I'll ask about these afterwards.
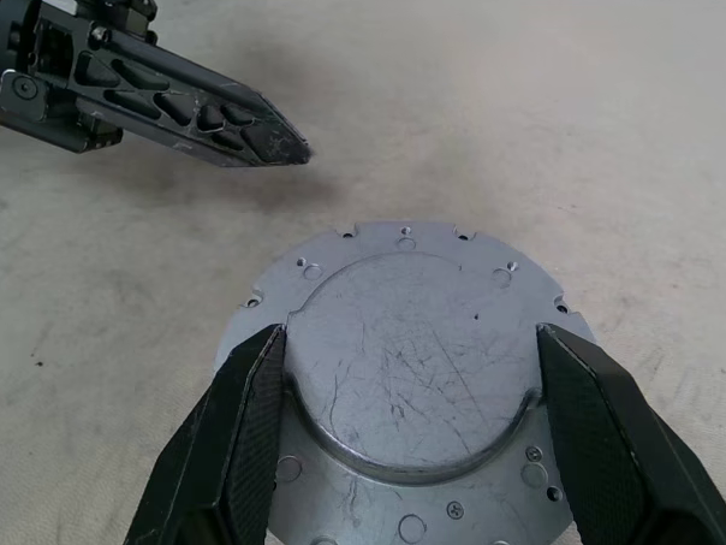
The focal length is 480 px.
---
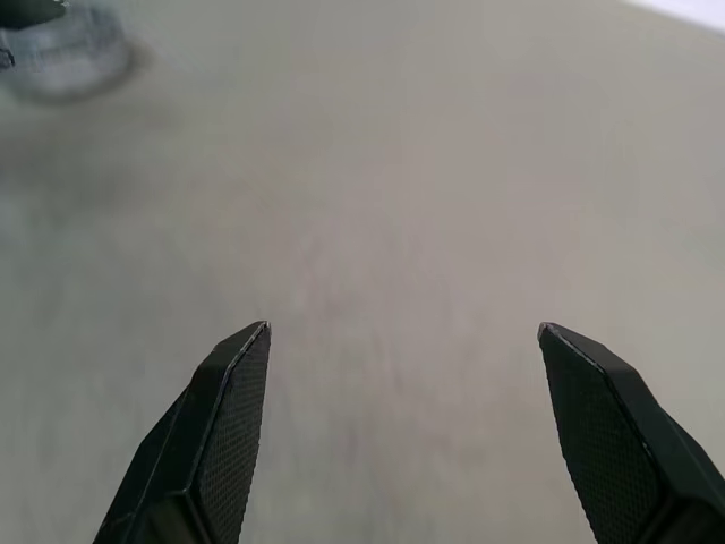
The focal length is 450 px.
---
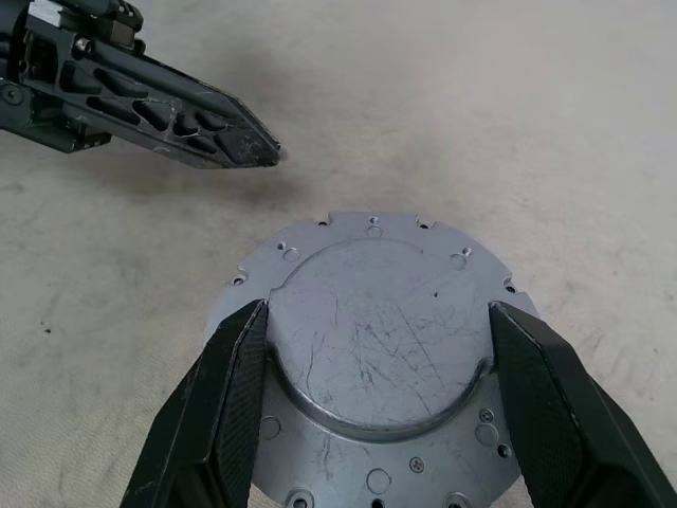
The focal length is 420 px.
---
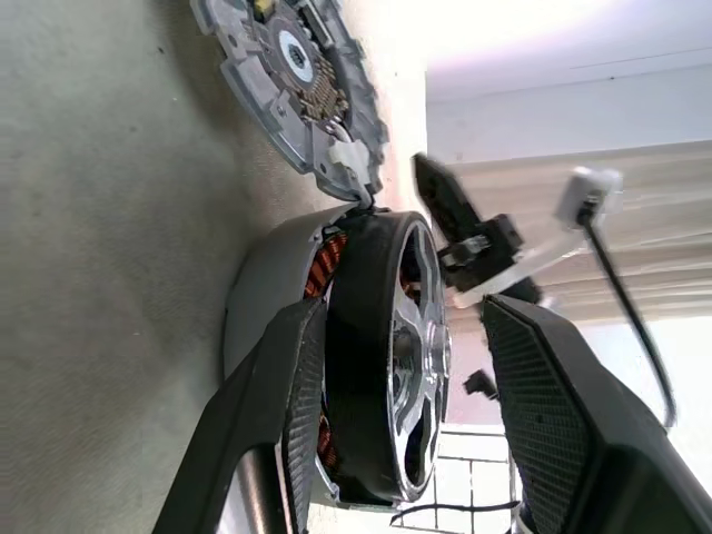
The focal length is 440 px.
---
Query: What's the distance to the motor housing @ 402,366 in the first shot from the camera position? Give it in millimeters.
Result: 97 mm
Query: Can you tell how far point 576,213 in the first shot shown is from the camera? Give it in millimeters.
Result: 179 mm
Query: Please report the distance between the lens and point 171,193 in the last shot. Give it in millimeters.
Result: 98 mm
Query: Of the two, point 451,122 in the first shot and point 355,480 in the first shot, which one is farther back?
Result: point 451,122 in the first shot
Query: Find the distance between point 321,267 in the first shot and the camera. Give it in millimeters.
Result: 115 mm
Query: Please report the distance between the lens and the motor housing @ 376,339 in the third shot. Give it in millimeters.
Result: 98 mm
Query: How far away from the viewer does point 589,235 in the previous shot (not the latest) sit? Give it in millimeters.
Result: 165 mm
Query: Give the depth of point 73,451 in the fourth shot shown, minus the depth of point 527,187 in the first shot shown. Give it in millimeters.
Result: -117 mm
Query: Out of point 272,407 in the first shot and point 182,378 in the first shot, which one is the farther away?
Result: point 182,378 in the first shot
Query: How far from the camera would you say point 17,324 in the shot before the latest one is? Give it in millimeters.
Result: 135 mm
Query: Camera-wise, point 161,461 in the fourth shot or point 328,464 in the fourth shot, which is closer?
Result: point 161,461 in the fourth shot
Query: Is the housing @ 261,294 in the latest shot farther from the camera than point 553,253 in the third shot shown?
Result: no
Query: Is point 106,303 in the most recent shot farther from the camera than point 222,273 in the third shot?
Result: no
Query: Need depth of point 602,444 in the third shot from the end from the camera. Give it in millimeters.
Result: 76 mm
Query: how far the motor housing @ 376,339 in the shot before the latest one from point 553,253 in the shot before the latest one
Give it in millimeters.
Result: 98 mm
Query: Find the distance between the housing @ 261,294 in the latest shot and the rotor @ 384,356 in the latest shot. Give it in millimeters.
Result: 37 mm
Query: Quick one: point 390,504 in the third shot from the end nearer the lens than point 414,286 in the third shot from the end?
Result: yes
